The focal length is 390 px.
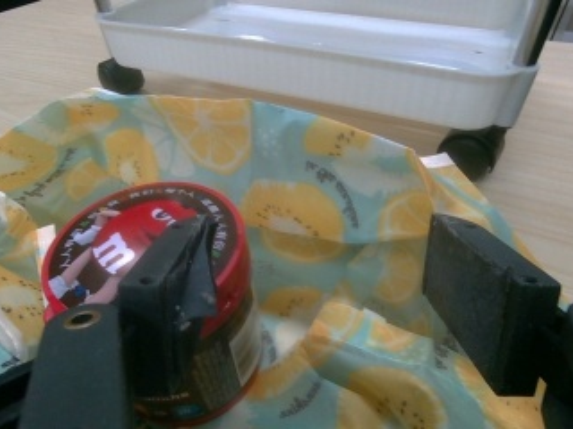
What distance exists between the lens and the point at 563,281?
8.03 inches

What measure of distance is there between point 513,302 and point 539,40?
198 millimetres

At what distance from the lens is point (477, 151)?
24.4 cm

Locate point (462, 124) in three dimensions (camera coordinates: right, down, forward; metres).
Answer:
(0.105, -0.054, 0.232)

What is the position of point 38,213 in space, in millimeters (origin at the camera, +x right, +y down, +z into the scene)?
(-127, 0, 197)

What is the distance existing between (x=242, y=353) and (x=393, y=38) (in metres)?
0.317

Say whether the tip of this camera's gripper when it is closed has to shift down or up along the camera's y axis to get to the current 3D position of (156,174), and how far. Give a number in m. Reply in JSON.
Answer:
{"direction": "up", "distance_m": 0.026}

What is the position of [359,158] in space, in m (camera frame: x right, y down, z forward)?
(0.027, -0.021, 0.146)

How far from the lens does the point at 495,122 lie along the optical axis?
0.767ft

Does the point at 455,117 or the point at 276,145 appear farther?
the point at 455,117

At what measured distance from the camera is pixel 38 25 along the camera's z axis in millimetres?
548

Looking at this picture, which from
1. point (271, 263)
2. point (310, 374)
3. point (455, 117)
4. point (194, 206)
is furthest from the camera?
point (455, 117)

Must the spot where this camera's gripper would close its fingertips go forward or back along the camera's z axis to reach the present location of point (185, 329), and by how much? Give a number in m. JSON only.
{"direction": "back", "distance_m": 0.039}

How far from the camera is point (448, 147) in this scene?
25.2 centimetres

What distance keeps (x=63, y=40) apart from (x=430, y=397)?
0.574m

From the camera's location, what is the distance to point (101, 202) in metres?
0.140

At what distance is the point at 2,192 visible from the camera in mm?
187

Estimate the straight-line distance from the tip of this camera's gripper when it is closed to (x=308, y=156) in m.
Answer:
0.050

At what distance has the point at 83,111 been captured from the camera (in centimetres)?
17.8

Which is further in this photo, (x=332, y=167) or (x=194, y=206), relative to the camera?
(x=332, y=167)

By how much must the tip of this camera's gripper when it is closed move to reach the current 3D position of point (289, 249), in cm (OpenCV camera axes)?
(-0.7, 0.9, 5.8)

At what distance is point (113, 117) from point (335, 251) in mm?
119

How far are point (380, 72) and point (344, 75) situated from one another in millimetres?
23

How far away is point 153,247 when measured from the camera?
0.081 metres

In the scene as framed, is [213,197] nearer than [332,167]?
Yes

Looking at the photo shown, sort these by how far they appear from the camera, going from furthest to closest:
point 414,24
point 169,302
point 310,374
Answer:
point 414,24, point 310,374, point 169,302

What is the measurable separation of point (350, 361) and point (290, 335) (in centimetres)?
4.1
